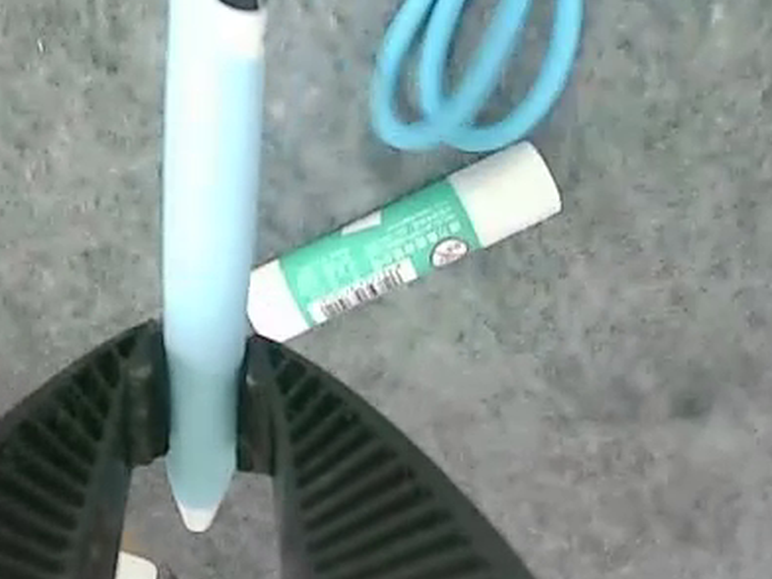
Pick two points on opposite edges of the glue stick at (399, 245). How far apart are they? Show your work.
True size ≈ 2.0 cm
Edges: (382, 208), (416, 281)
Size in pixels = √((416 − 382)² + (281 − 208)²) = 81 px
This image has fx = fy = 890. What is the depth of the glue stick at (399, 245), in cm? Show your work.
Distance from the camera = focal length × true size / size in pixels = 890 × 2.0 / 81 = 22.0 cm
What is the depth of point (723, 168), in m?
0.23
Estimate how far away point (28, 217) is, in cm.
22.7
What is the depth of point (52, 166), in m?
0.22
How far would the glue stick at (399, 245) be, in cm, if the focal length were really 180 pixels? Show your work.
Distance from the camera = focal length × true size / size in pixels = 180 × 2.0 / 81 = 4.4 cm
